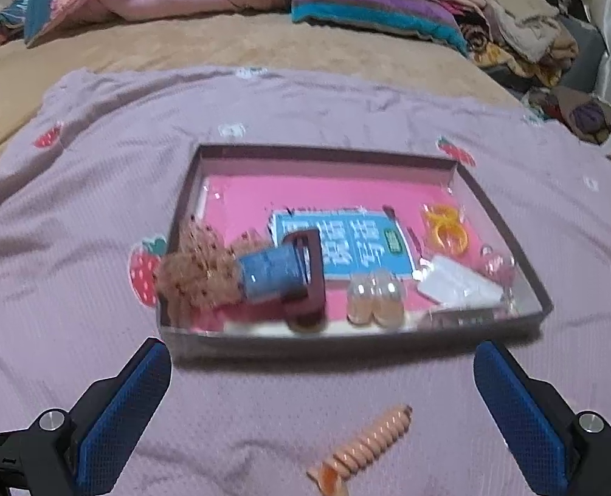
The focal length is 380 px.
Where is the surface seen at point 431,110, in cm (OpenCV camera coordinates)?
(22.0, -24.2, 60.1)

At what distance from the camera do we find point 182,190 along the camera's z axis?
317mm

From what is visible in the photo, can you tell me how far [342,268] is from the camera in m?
0.317

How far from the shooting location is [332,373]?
248mm

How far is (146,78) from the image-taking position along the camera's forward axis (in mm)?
529

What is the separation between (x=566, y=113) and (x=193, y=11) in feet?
5.042

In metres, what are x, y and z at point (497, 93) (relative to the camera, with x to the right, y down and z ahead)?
(0.485, -0.395, 0.806)

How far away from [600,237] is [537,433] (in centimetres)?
48.0

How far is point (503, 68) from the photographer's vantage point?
144.4 centimetres

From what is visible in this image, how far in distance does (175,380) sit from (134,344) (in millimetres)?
42

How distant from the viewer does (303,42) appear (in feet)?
2.798

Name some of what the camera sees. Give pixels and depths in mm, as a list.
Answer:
- purple blanket [17,243]: 272 mm
- orange spiral clip [463,237]: 347 mm
- tray [351,337]: 233 mm

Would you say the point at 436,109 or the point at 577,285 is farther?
the point at 436,109

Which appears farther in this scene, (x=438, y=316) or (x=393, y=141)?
(x=393, y=141)

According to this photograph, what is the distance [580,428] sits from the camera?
0.060 m

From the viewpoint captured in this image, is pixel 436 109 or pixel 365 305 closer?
pixel 365 305

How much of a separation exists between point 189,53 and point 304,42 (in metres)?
0.301

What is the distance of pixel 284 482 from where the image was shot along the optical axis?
190 millimetres
